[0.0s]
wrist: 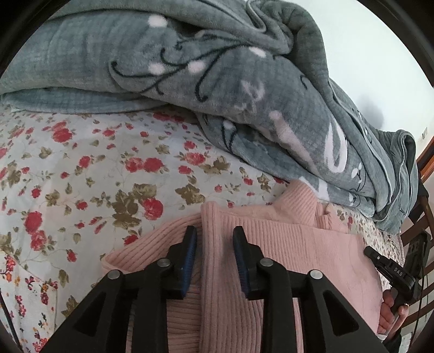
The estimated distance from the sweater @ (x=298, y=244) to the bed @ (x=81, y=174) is 21 centimeters.
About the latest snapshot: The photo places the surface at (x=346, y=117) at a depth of 18 centimeters.
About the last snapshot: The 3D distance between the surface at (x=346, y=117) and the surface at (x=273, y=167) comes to 16 centimeters.
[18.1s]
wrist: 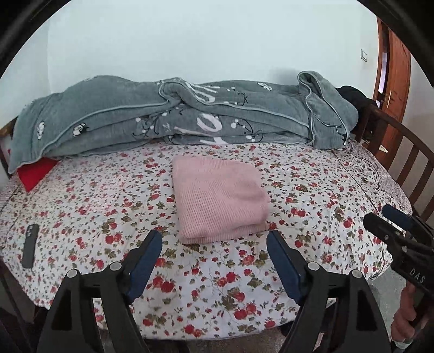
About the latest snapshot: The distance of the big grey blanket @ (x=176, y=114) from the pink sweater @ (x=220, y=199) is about 39 centimeters.
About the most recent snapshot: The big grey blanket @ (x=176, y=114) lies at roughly 55 centimeters from the camera.
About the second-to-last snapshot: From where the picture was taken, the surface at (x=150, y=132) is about 17 centimeters away.
